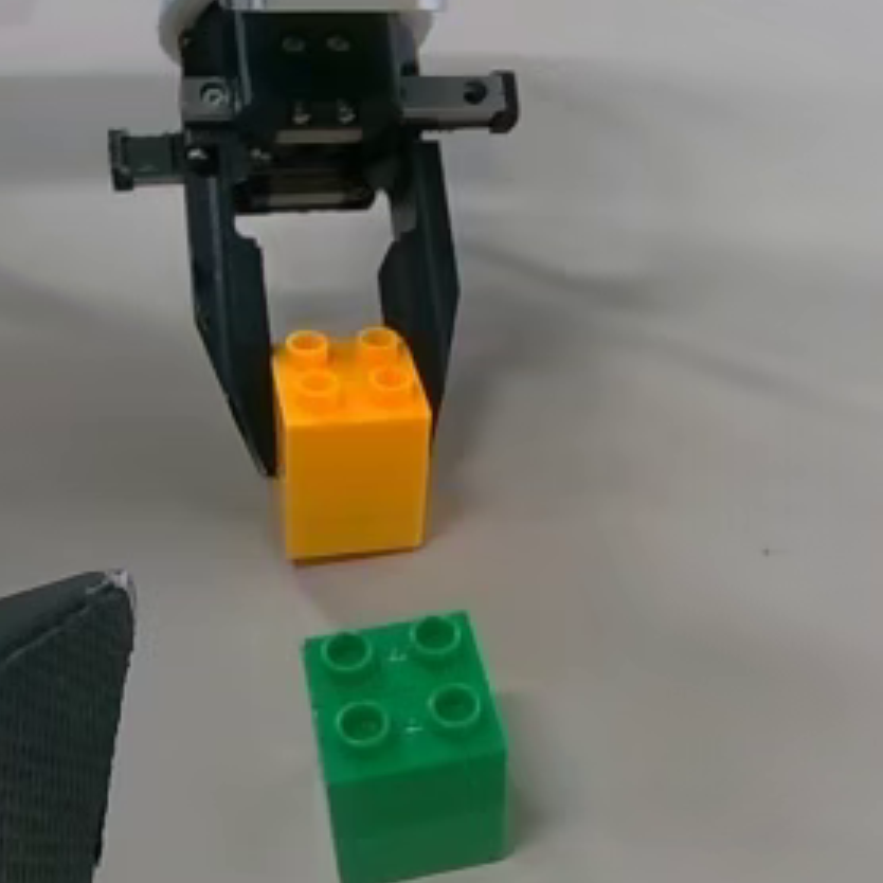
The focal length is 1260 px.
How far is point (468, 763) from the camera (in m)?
0.198
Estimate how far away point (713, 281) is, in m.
0.342
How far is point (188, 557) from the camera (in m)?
0.273
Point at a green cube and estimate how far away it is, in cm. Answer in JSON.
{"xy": [411, 738], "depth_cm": 20.0}
